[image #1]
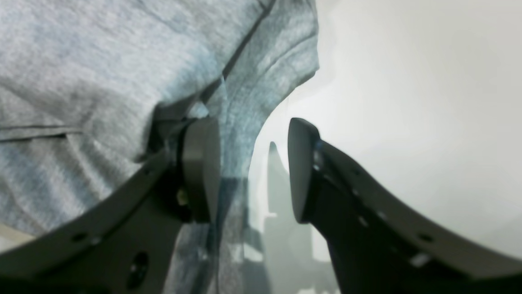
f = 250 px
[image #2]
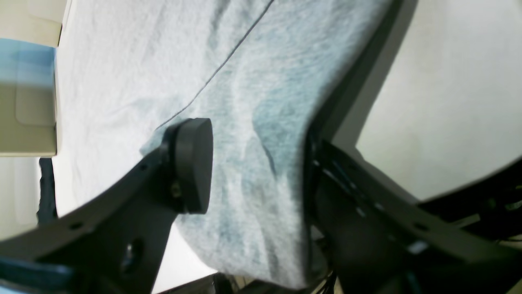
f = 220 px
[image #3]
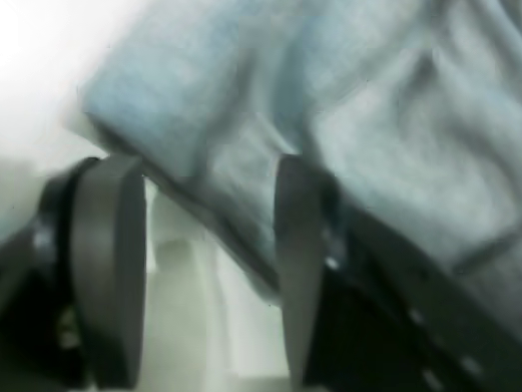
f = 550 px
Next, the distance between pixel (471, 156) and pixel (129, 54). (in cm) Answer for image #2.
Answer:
It comes to 29.4 cm.
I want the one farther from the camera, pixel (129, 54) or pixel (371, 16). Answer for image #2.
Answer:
Pixel (129, 54) is further.
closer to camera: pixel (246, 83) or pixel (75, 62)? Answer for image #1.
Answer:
Pixel (75, 62) is the nearer one.
